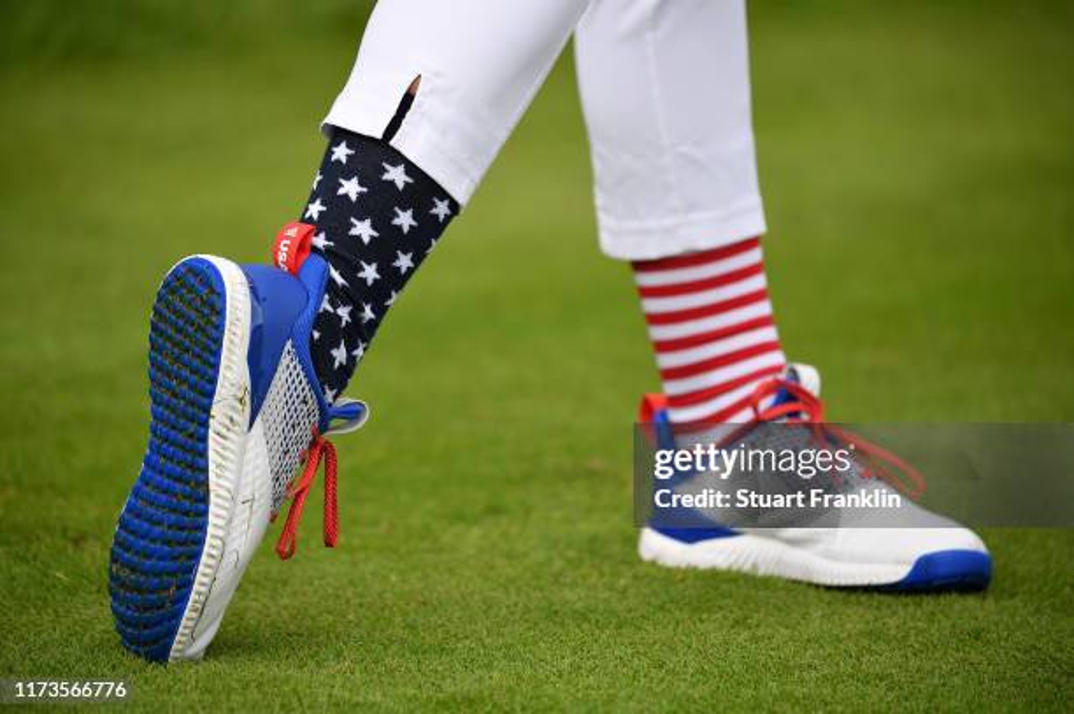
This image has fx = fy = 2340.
Range to the red and white striped sock located at (711, 330)? Reply in plain English.
=> The camera depth at the red and white striped sock located at (711, 330) is 1.74 meters.
Farther one, the red shoelace located at (830, 434) or the star-patterned sock located at (365, 244)? Reply in plain English.
=> Of the red shoelace located at (830, 434) and the star-patterned sock located at (365, 244), the one sitting further away is the red shoelace.
Out of the point at (432, 414) and the point at (959, 497), which one is the farther away? Reply in plain English.
=> In this photo, of the point at (432, 414) and the point at (959, 497), the more distant one is the point at (432, 414).
is the camera less than 0.9 meters away from the point at (558, 430)
=> No
